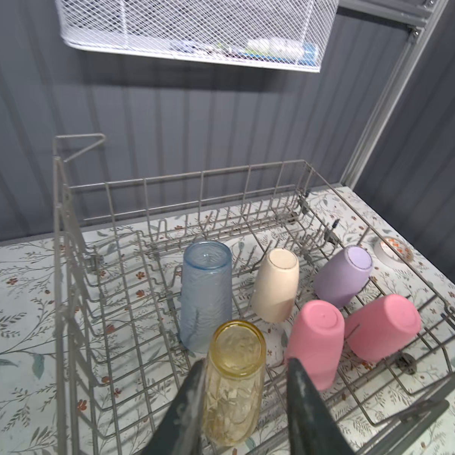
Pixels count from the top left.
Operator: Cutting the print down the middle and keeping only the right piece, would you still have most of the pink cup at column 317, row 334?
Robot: Yes
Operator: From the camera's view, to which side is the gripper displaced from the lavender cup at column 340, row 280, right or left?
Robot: Left
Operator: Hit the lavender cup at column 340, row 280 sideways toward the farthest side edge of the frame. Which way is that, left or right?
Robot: Left
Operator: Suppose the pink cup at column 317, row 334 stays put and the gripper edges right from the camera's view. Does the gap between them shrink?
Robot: Yes
